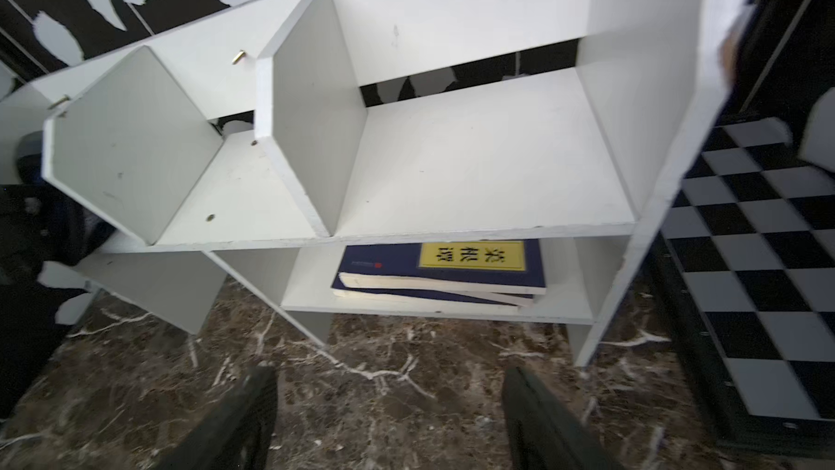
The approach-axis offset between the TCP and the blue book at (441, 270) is 17 cm.
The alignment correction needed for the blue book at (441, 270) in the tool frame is 5 cm to the right and 10 cm down.
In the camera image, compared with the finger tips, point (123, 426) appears lower.
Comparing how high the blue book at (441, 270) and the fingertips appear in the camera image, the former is higher.
